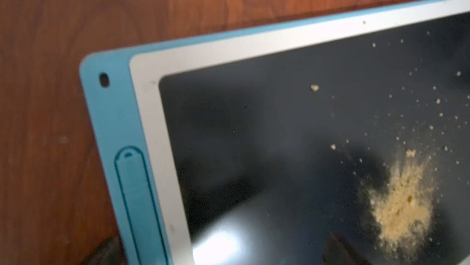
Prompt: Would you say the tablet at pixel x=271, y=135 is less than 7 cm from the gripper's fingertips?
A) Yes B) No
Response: A

